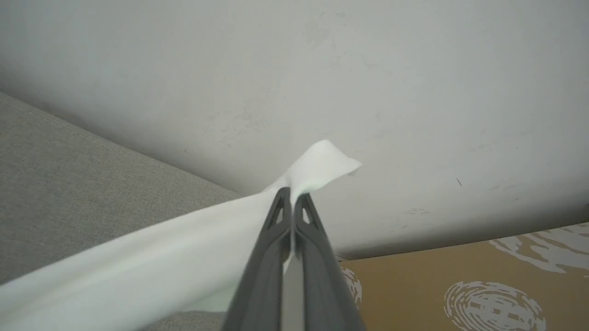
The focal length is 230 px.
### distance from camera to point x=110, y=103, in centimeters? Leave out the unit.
28.8

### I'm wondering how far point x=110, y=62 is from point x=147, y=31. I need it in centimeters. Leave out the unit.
6.9

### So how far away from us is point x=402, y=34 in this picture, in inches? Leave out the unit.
8.3

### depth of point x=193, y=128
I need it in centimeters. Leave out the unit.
32.3

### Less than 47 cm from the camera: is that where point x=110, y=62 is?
Yes

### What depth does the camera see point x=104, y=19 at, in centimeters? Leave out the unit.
20.5

